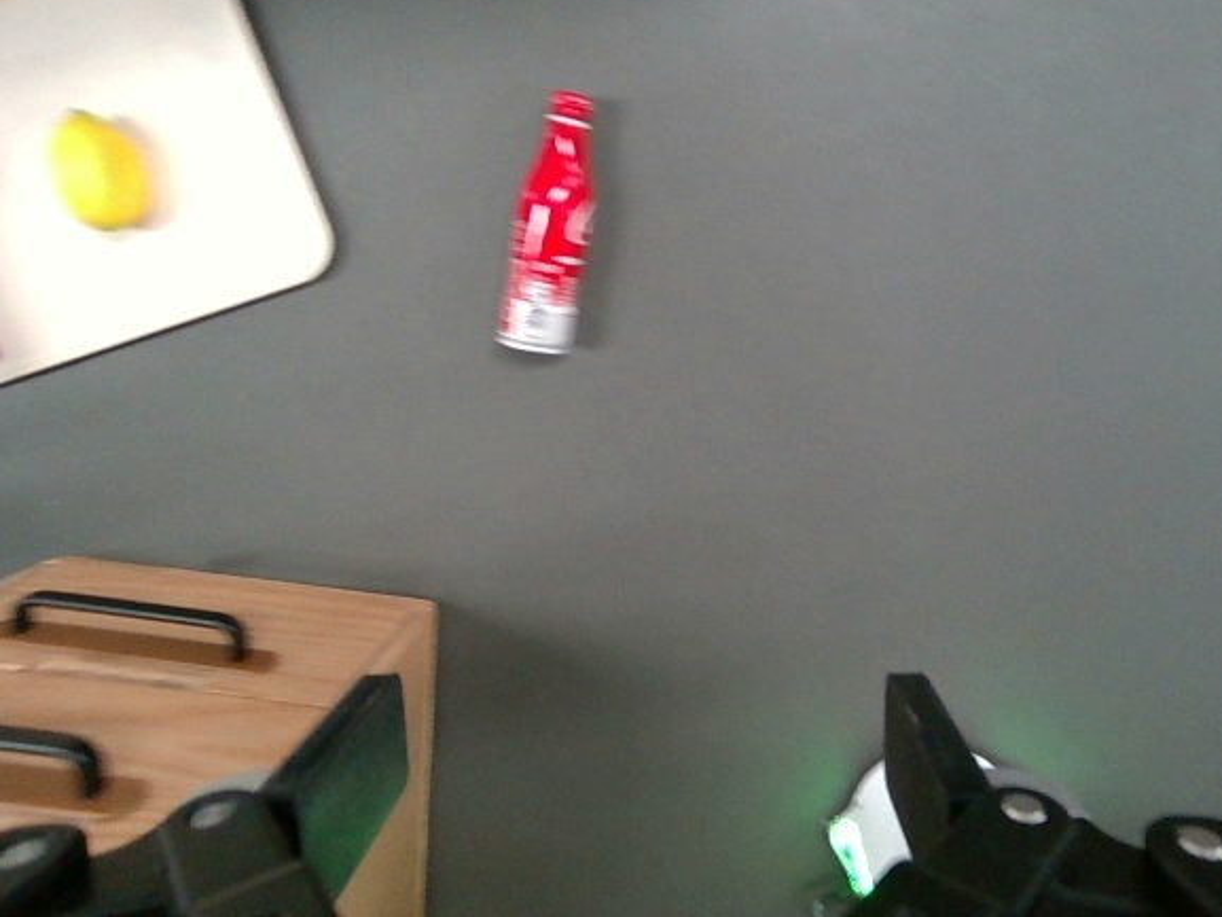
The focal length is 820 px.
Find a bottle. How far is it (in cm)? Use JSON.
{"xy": [553, 229], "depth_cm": 58.8}
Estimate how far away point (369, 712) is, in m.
0.128
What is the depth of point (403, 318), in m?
0.646
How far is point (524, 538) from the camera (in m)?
0.682
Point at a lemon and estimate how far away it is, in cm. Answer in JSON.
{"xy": [100, 170], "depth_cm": 58.1}
